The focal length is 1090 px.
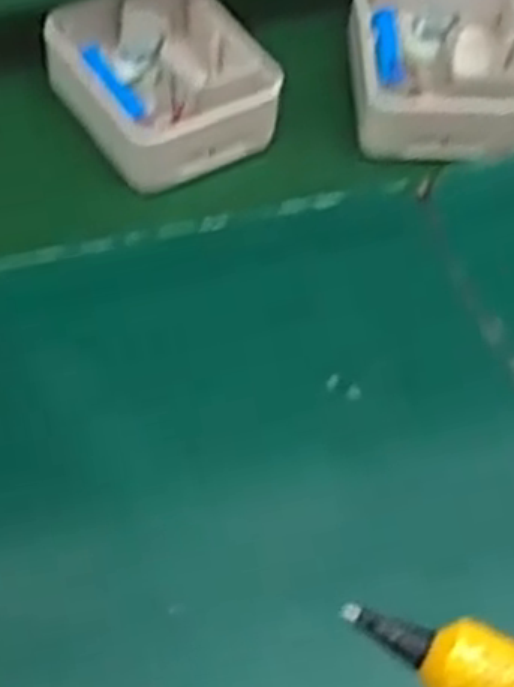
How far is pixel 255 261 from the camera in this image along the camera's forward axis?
60.3cm

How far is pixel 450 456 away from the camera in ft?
1.787

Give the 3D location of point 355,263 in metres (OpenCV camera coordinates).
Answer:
(0.053, -0.042, 0.610)

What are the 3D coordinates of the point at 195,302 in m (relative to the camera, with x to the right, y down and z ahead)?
(-0.032, -0.021, 0.574)

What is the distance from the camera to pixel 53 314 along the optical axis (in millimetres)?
558

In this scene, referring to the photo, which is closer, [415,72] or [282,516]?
[282,516]

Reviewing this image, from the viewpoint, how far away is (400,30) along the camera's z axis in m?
0.717

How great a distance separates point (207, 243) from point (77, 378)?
0.392 feet

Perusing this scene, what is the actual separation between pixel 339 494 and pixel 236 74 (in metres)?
0.268

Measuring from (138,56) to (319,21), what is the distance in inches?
5.17

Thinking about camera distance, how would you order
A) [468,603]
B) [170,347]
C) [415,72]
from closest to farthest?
[468,603], [170,347], [415,72]

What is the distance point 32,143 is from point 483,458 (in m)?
0.336

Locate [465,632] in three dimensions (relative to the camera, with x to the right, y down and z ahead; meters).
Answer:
(0.067, 0.093, 0.350)

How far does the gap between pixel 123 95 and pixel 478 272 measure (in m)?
0.231

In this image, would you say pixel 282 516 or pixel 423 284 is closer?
pixel 282 516

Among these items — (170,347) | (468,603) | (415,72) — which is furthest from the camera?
(415,72)

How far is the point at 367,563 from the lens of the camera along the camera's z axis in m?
0.505

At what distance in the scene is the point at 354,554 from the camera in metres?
0.508

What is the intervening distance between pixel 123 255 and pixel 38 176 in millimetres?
104

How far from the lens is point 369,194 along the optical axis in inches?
25.35

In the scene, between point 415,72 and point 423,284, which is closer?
point 423,284

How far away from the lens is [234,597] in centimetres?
48.6

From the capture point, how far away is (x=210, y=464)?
1.713 feet
